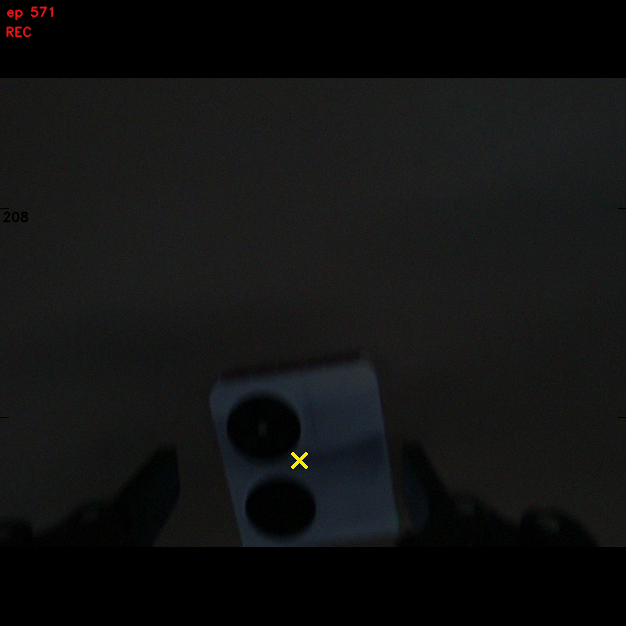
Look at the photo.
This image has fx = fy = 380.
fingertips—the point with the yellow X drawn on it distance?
0.005 meters
